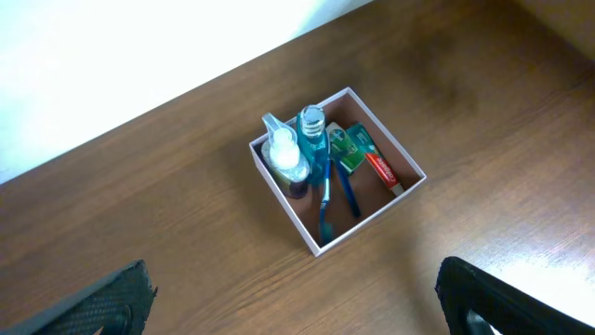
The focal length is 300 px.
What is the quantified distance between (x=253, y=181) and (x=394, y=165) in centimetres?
24.4

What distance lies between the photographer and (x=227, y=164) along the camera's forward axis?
552 mm

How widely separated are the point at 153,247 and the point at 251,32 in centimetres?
42.8

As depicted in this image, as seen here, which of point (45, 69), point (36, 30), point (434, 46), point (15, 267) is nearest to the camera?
point (36, 30)

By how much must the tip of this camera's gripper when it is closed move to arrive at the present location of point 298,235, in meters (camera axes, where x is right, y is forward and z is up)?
(0.001, 0.407, -0.078)

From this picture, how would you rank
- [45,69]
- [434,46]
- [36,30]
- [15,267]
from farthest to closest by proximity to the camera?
[434,46]
[15,267]
[45,69]
[36,30]

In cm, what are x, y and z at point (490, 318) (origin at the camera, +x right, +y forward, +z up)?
(4.6, 7.2, -3.6)

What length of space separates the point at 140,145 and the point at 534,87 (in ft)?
2.576

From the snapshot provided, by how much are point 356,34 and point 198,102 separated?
1.215 feet

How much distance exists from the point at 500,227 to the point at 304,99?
1.365ft

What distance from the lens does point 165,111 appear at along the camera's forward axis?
597 millimetres

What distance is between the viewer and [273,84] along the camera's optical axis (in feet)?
2.019

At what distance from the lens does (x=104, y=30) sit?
0.426m

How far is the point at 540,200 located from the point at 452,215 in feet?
0.527

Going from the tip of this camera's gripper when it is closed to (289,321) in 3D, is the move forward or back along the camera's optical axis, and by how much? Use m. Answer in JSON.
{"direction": "forward", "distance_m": 0.359}

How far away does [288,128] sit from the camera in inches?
15.29

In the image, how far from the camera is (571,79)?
2.002 feet

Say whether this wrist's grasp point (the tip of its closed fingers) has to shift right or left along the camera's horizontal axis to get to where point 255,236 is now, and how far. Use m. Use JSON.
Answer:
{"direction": "left", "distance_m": 0.071}

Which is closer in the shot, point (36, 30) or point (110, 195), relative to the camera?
point (36, 30)

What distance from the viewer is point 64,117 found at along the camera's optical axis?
0.506 m

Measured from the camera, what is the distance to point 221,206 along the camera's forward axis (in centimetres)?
52.3

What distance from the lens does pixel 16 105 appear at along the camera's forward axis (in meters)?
0.445

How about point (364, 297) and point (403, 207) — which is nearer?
point (364, 297)

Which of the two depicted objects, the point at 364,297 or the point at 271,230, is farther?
the point at 271,230

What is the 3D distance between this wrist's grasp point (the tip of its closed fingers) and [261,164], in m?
0.363

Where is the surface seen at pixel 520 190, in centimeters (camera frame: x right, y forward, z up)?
(38.9, 52.5, -3.9)

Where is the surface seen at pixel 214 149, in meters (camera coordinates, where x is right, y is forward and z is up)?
(-0.157, 0.563, 0.035)
